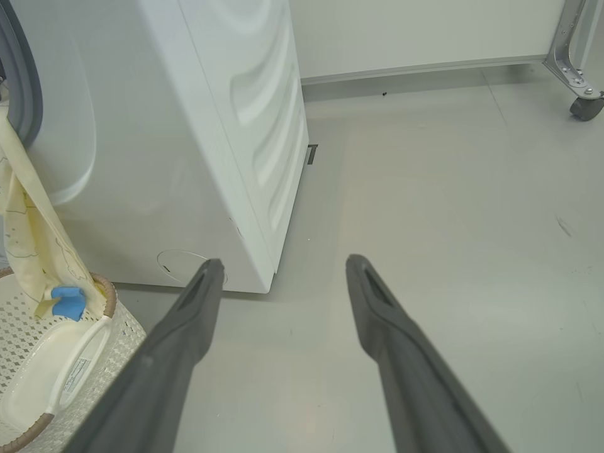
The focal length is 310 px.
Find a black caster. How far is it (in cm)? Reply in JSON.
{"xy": [587, 109], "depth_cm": 65.6}
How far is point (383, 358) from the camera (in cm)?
7.7
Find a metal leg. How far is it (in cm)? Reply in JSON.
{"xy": [573, 79], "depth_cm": 68.5}
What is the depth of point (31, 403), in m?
0.470
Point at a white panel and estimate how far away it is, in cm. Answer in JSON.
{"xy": [418, 32], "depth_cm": 75.6}
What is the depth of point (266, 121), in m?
0.470
